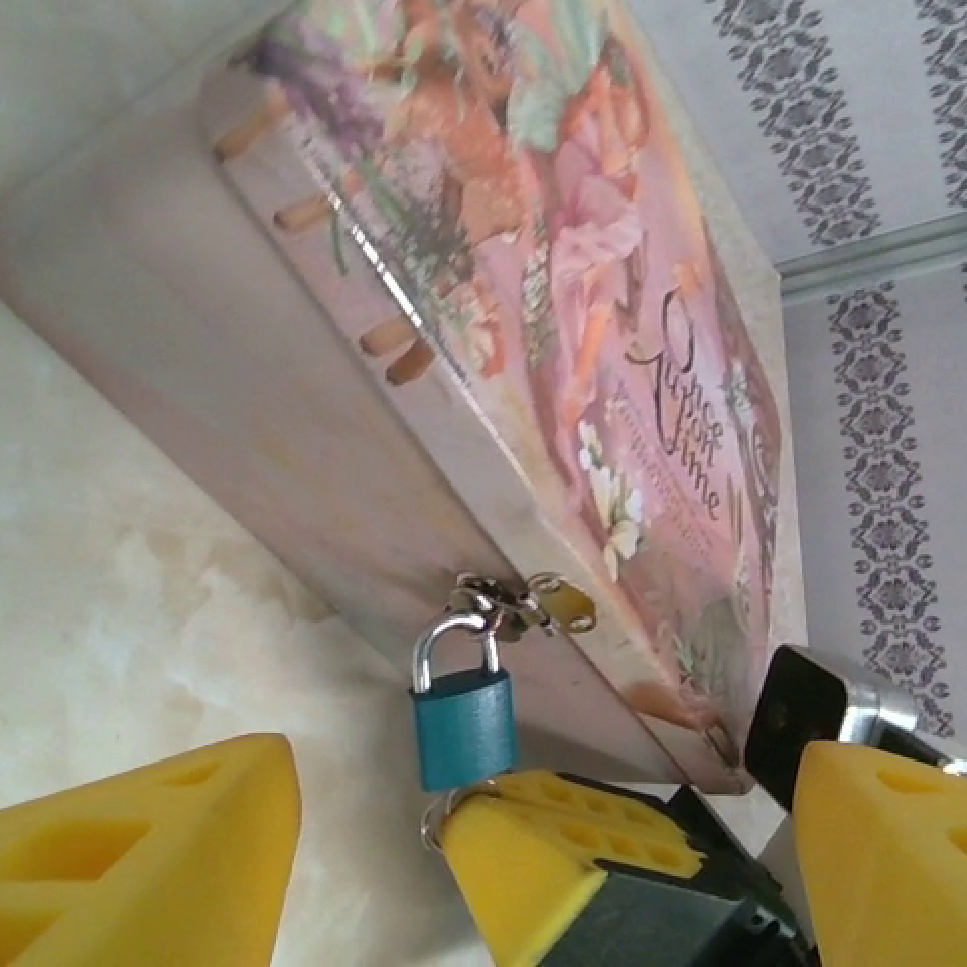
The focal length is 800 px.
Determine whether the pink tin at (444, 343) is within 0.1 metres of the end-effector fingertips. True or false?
True.
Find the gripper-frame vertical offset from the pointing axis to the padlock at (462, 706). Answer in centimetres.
down: 5.4
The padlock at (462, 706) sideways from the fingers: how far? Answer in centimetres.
left: 2.0
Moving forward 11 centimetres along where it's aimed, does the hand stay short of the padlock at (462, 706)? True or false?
False.
